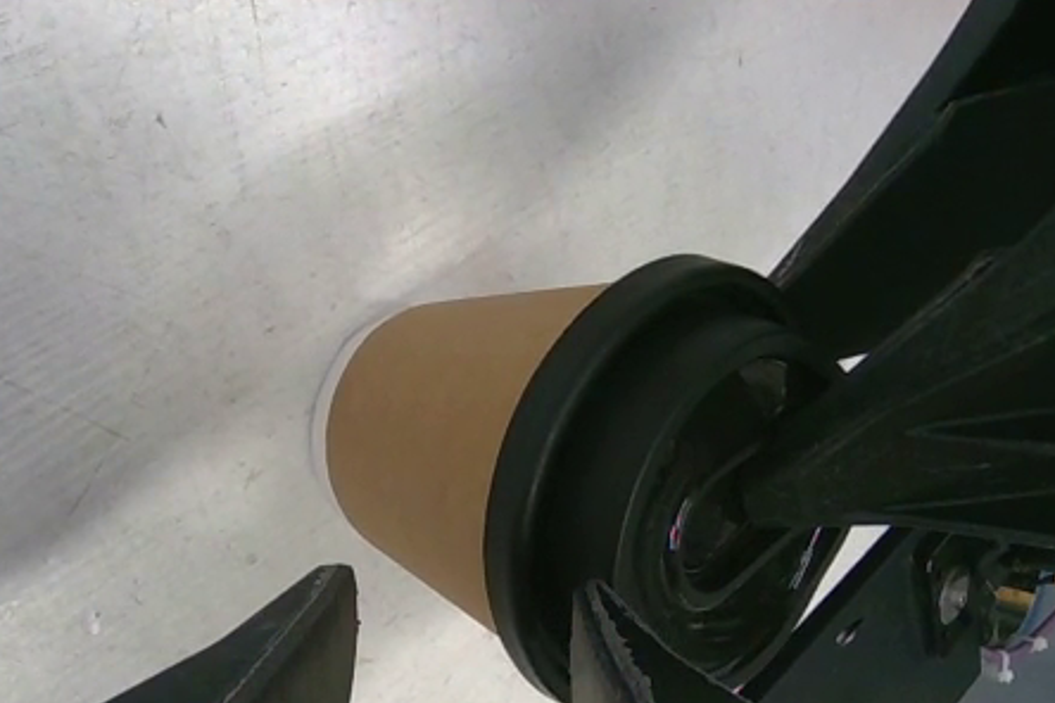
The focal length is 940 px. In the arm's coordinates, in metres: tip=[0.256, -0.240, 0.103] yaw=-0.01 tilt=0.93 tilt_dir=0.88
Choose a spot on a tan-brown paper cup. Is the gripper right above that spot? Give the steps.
Tan-brown paper cup: pixel (414, 416)
Going straight down, the gripper lands at: (222, 496)
Gap right in the image ≈ 0.019 m
Gap up in the image ≈ 0.022 m
Image right, in the arm's axes = (cos(yaw), sin(yaw)) = (cos(-0.01), sin(-0.01)) = (1.000, -0.010)
Image up, in the arm's axes = (-sin(yaw), cos(yaw)) = (0.010, 1.000)
Move = gap right · image right + gap up · image up = 0.019 · (1.000, -0.010) + 0.022 · (0.010, 1.000) = (0.019, 0.022) m
Goal = tip + move = (0.256, -0.240) + (0.019, 0.022) = (0.275, -0.218) m
Length of the move = √(0.019² + 0.022²) = 0.029 m
Lined up (within 0.02 m)? 0.029 ≥ 0.02, so no
